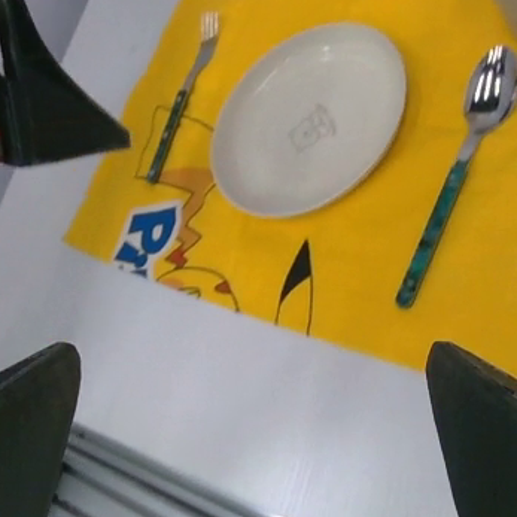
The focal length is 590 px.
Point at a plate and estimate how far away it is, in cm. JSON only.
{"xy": [312, 118], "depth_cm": 54.9}
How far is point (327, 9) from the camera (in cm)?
59.4
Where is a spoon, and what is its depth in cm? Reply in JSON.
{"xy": [496, 79], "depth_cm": 43.5}
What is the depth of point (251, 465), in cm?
46.1
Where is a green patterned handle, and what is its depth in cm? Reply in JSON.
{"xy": [453, 184], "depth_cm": 44.1}
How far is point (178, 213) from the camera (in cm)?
61.0
